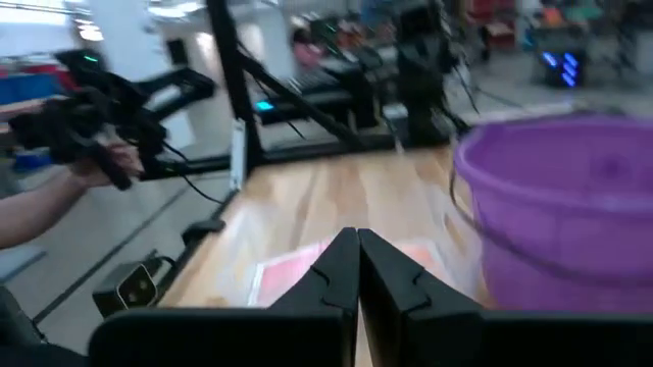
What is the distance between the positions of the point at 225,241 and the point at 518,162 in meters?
0.364

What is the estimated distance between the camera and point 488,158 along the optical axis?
0.957 feet

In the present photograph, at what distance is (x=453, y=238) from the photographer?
1.255 ft

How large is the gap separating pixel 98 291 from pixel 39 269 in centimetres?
233.3

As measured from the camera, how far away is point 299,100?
0.658 metres

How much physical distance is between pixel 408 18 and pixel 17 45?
378.5 cm

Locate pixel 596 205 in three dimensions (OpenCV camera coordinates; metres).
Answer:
(0.136, 0.010, 0.166)

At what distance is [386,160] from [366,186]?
11.9cm

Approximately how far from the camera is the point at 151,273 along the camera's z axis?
1.186ft

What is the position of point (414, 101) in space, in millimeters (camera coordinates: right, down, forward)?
(176, -166, 660)

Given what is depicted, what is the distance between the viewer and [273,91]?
65.5 centimetres

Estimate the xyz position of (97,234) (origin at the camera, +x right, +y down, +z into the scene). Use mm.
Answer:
(-1629, 359, 2344)

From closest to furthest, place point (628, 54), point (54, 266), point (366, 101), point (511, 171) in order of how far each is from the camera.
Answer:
point (511, 171), point (366, 101), point (54, 266), point (628, 54)

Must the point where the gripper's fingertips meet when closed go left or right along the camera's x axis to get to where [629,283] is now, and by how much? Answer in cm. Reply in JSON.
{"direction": "right", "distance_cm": 15.8}

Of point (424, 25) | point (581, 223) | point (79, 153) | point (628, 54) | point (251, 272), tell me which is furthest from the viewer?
point (628, 54)

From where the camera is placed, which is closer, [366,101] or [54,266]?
[366,101]

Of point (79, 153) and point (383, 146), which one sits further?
point (383, 146)

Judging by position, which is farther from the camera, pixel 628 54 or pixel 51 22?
pixel 628 54

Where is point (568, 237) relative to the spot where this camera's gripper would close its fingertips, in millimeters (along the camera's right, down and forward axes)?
(122, 10, 71)

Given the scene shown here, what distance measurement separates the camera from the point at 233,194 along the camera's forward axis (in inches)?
23.87

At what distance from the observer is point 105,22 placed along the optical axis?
296.1 cm

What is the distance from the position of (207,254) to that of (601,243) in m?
0.399

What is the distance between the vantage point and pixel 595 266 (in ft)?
0.602

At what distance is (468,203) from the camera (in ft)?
1.482

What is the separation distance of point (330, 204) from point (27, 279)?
90.59 inches

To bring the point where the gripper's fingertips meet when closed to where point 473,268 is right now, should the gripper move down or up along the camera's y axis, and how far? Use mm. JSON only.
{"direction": "down", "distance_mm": 65}

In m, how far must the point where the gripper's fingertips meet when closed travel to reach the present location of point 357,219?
0.349
